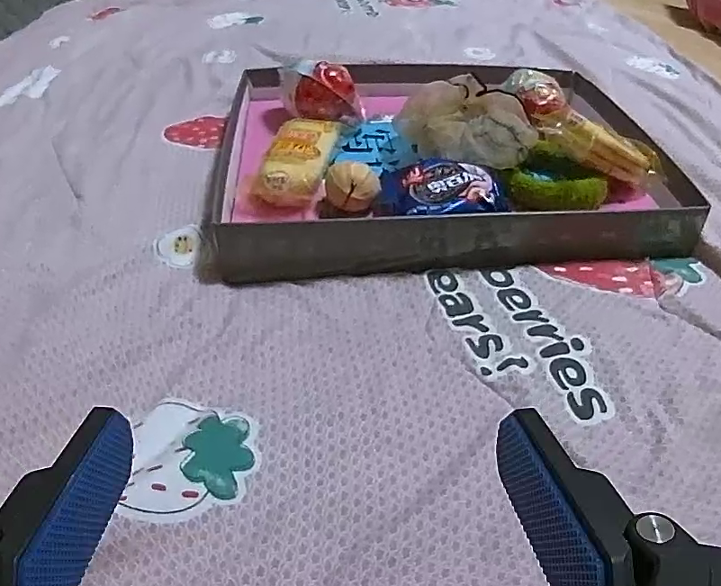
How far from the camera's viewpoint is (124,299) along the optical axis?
10.46 inches

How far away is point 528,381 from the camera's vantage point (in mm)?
234

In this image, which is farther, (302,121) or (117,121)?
(117,121)

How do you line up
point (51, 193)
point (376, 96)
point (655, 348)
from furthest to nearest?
point (376, 96) → point (51, 193) → point (655, 348)

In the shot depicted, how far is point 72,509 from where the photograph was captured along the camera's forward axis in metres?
0.08

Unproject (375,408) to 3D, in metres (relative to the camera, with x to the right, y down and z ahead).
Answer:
(0.007, 0.047, 0.224)

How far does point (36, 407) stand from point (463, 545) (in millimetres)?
180

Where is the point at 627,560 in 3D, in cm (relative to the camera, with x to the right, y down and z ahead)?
(4.2, 4.1, 7.2)

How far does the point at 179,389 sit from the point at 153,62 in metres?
0.43

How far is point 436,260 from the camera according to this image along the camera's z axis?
0.30 metres

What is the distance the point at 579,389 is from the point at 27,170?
0.40 meters

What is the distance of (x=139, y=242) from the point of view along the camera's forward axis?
30.4cm

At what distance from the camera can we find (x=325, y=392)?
0.23 metres

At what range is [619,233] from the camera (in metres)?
0.30

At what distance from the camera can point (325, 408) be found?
223 millimetres

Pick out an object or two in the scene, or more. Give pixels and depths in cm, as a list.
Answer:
- green scrunchie (557, 188): 32.3 cm
- shallow grey tray (455, 247): 29.5 cm
- blue cookie pack (446, 188): 31.1 cm
- walnut (351, 188): 31.7 cm
- beige scrunchie (463, 125): 34.6 cm

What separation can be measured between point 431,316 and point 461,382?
0.153 ft

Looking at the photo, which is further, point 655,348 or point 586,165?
point 586,165
